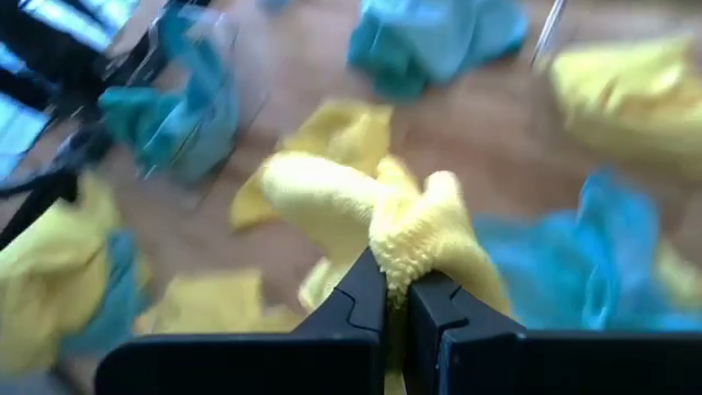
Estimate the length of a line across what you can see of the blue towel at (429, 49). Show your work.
Actual size ≈ 21.1 cm
Endpoints: (349, 49), (518, 49)
Apparent size = 518 − 349 = 169 px
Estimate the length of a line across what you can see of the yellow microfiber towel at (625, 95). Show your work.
Actual size ≈ 11.3 cm
Endpoints: (625, 44), (625, 158)
Apparent size = 158 − 44 = 114 px
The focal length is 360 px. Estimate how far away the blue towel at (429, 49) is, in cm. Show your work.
Depth = focal length × actual size / apparent size = 360 × 21.1 / 169 = 44.9 cm
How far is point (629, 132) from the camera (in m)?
0.315
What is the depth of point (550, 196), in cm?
37.3
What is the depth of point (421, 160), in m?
0.429
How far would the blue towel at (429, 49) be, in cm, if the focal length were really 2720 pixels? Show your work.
Depth = focal length × actual size / apparent size = 2720 × 21.1 / 169 = 339.6 cm
